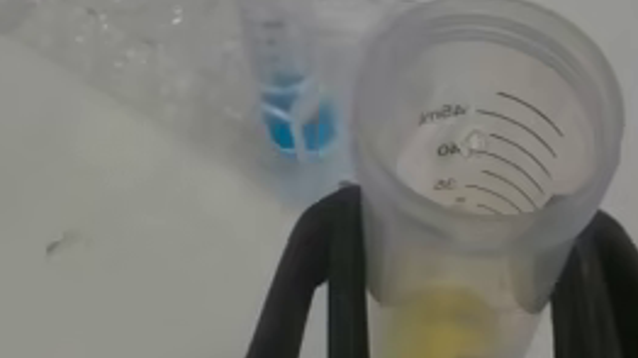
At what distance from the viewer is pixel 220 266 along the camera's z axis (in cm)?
36.4

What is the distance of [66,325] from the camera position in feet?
1.171

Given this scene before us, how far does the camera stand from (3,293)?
1.226 feet

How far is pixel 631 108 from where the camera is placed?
0.386 meters

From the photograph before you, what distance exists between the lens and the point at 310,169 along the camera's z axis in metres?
0.380

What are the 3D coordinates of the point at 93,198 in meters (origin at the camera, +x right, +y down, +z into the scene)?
(-0.109, 0.011, 0.399)

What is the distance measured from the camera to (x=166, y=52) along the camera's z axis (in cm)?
43.8

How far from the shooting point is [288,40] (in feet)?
1.002

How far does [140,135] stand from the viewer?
41.8 centimetres
